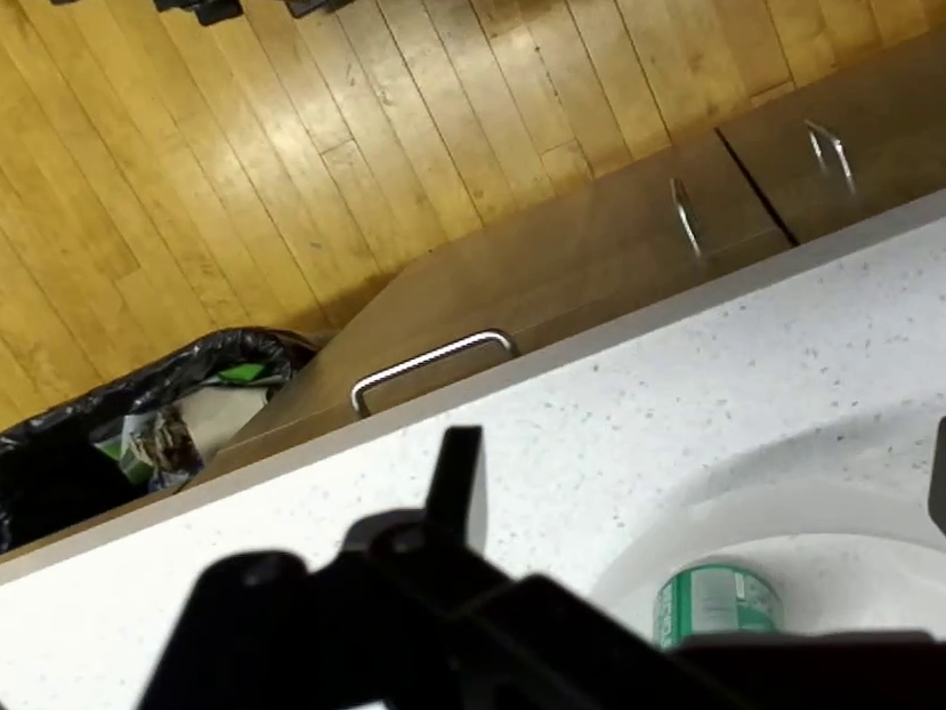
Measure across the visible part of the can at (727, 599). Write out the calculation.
True size ≈ 5.3 cm
Opposite edges: (654, 610), (776, 592)
Size in pixels = √((776 − 654)² + (610 − 592)²) = 123 px
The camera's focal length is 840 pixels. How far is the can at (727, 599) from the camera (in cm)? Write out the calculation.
Distance = focal length × true size / size in pixels = 840 × 5.3 / 123 = 36.2 cm
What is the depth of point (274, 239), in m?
1.231
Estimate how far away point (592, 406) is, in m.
0.350
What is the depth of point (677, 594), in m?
0.360
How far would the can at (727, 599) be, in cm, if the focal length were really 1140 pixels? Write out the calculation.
Distance = focal length × true size / size in pixels = 1140 × 5.3 / 123 = 49.1 cm
